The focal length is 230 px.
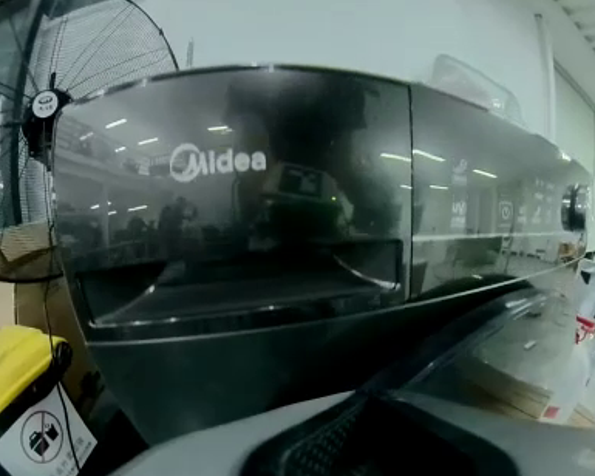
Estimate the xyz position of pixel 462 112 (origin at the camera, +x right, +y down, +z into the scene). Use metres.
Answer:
(0.108, -0.095, 0.131)

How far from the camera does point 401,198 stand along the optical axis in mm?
124

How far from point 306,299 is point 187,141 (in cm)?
10.4

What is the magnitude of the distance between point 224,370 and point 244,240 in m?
0.07

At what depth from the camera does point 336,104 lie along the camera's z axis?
0.405ft

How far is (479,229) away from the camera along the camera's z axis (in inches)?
5.08

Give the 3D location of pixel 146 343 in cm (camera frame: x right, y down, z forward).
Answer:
(-8.6, 5.3, 11.6)

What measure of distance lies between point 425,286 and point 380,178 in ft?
0.23

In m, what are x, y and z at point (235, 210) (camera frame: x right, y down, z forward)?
(-0.031, -0.014, 0.122)

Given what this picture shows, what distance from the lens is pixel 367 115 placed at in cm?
12.4

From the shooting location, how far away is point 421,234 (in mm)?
125

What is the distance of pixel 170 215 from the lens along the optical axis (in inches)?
4.83

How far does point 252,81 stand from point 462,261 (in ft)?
0.55

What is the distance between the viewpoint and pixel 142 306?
0.12 m

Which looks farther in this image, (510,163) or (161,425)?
(510,163)

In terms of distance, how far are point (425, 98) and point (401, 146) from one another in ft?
0.14

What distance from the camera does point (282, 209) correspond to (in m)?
0.12

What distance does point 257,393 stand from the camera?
0.377 ft

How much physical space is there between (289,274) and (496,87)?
0.33 meters
